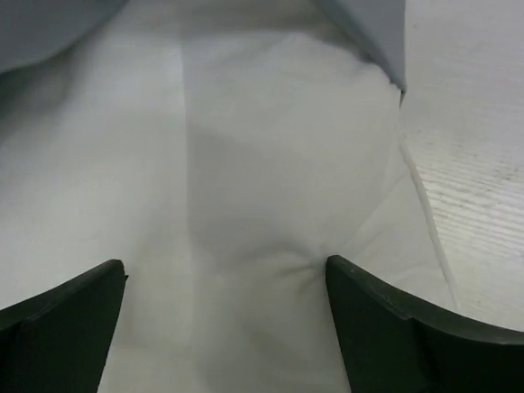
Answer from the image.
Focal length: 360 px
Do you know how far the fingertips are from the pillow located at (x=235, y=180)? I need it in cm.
3.9
